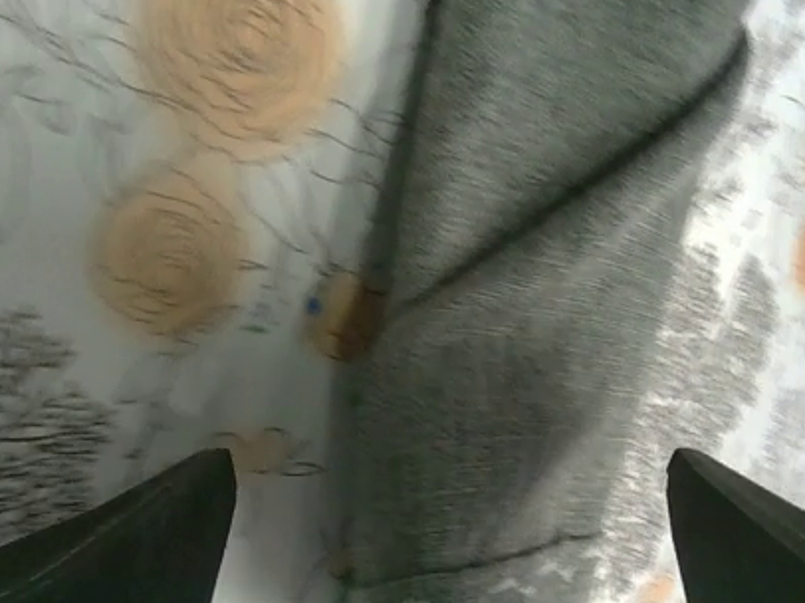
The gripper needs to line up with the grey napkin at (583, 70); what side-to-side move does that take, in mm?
right: 28 mm
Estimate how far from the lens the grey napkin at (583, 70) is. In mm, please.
161 mm
